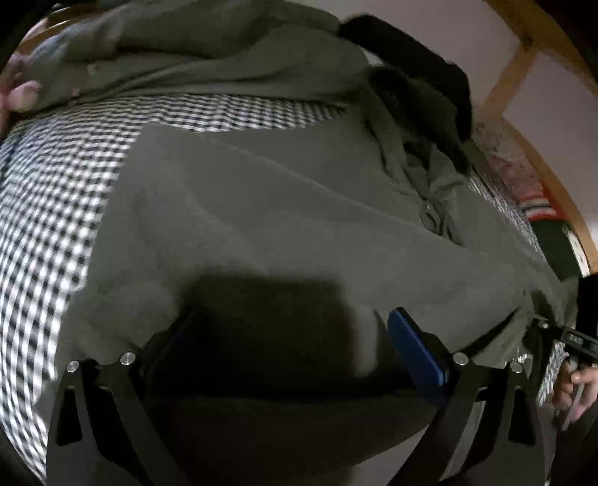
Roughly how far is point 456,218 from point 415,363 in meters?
0.200

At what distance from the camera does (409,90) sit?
0.847 ft

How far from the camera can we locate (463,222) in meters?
0.210

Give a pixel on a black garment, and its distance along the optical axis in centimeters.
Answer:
(415, 71), 33.8 centimeters

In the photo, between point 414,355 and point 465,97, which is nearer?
point 414,355

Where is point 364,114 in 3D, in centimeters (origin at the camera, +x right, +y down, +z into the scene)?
(8.3, -16.5, 23.9)

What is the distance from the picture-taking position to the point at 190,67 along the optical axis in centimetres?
21.2

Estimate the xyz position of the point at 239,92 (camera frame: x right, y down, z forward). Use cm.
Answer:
(-6.7, -17.9, 21.3)

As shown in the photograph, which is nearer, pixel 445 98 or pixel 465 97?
pixel 445 98

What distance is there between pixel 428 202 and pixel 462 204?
8.3 cm

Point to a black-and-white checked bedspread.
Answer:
(56,209)

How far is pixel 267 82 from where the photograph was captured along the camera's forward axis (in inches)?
10.06

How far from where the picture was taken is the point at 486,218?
0.237 metres

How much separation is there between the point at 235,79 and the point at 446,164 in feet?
1.013

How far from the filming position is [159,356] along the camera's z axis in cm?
6.1

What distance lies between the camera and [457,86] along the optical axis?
0.375 m

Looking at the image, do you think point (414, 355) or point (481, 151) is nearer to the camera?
point (414, 355)

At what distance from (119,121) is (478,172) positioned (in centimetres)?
67.0

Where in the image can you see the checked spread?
(149,111)

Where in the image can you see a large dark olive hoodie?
(284,209)

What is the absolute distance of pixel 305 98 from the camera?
0.262 metres
